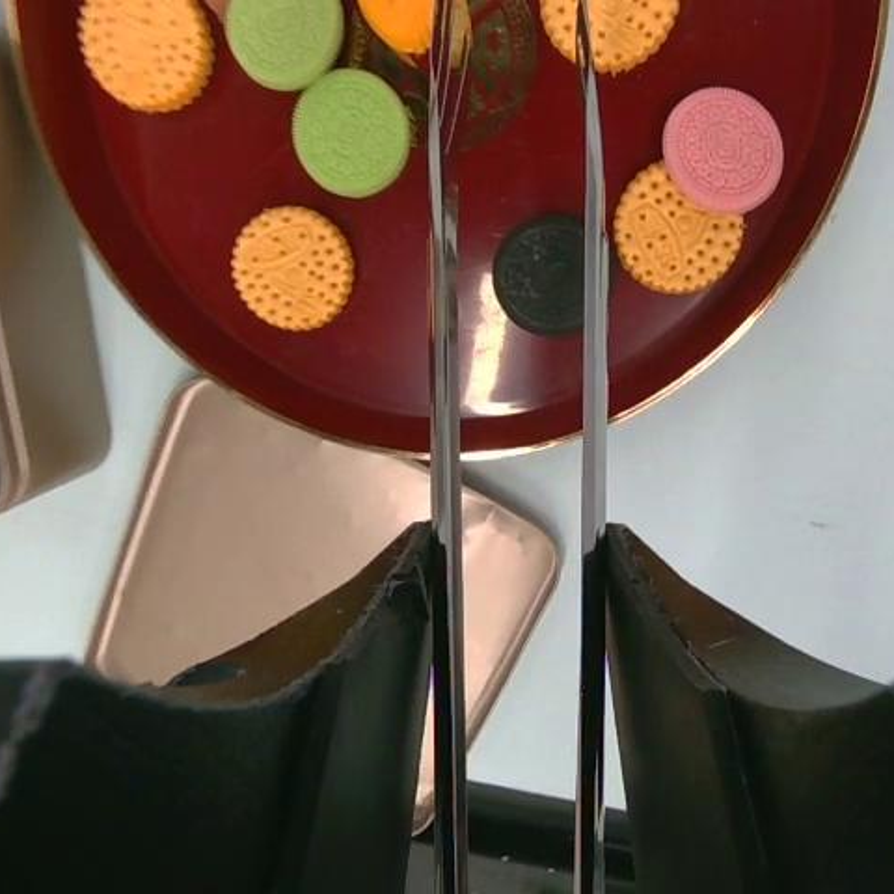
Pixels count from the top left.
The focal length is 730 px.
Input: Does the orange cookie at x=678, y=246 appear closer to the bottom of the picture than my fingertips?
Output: No.
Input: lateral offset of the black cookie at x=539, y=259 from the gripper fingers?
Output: That's 7 mm right.
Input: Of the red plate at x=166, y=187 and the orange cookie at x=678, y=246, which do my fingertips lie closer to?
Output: The answer is the orange cookie.
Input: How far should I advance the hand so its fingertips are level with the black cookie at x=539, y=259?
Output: Roughly 146 mm.
